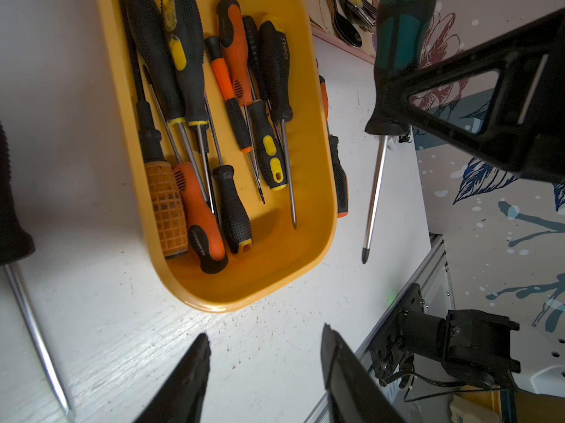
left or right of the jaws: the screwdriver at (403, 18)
Right

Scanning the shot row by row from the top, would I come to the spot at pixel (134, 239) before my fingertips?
Yes

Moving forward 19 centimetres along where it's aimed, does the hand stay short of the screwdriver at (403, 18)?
No

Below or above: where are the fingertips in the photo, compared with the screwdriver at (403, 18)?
Below

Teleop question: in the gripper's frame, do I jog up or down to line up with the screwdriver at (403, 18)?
Up

